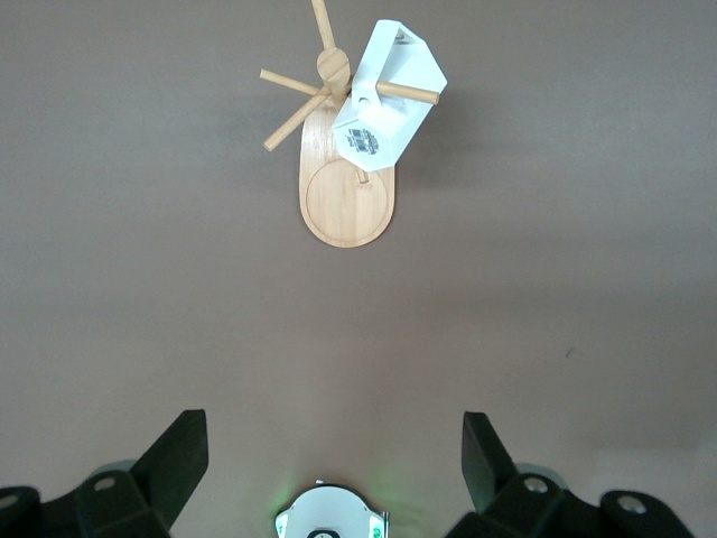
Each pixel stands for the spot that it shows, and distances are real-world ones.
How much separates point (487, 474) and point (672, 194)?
0.682 metres

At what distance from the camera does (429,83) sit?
15.11 inches

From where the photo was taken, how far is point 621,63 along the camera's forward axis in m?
0.592

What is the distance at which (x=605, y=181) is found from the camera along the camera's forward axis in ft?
2.059

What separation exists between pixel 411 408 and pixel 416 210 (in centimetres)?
32.4

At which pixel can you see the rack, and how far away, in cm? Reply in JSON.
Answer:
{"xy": [347, 206], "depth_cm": 63.3}

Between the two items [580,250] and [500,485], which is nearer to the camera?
[500,485]

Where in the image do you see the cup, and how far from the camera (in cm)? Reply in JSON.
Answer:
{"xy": [394, 95], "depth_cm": 35.7}

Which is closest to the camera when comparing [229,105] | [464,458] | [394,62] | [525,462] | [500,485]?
[500,485]

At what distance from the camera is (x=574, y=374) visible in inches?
27.37

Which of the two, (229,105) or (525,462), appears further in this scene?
(525,462)

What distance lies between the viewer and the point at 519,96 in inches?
23.80

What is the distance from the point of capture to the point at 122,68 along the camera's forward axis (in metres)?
0.605

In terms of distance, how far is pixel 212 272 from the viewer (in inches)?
26.33

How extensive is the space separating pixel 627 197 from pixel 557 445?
0.415 m

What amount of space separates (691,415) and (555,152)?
1.614ft

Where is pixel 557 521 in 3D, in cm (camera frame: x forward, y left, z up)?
(9.5, -4.3, -5.5)

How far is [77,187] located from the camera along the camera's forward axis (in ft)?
2.108

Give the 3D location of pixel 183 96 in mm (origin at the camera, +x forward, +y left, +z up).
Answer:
(612, 254, 251)
